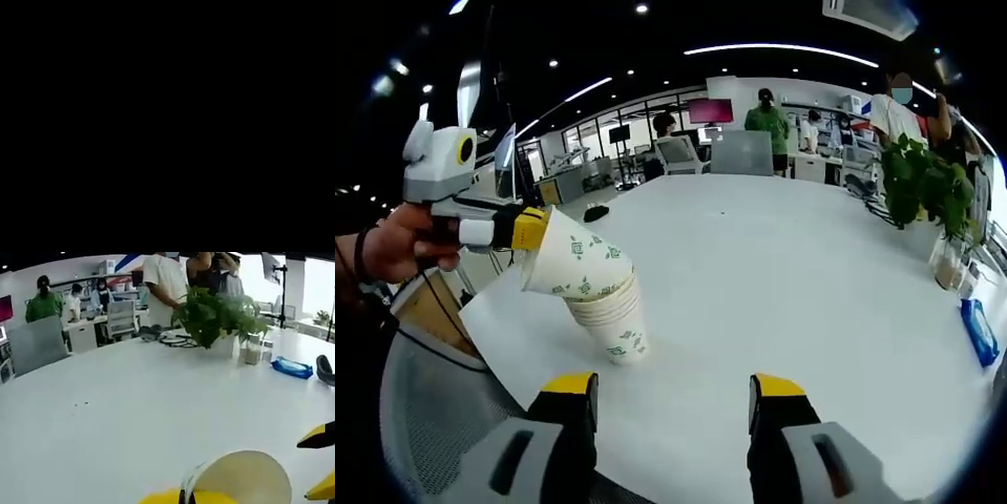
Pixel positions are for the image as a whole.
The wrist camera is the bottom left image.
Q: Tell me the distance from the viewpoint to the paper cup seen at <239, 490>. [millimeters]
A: 95 mm.
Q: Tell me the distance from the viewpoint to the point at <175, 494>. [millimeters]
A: 90 mm.
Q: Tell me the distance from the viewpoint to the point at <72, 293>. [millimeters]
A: 3219 mm.
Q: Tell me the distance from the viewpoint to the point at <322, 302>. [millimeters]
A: 3549 mm.
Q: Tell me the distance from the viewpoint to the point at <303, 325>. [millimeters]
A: 2536 mm.
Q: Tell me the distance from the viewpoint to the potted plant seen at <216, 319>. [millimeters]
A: 687 mm.
